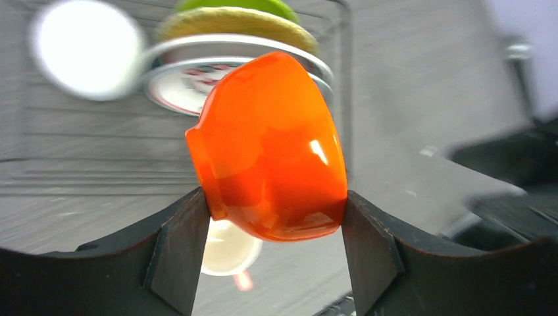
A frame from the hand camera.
For this photo, is the blurred white bowl at (85, 58) or the orange-red bowl at (273, 148) closer to the camera? Tell me briefly.
The orange-red bowl, by the look of it.
The orange-red bowl at (273, 148) width? I need it in cm. Tell me briefly.
6.6 centimetres or so.
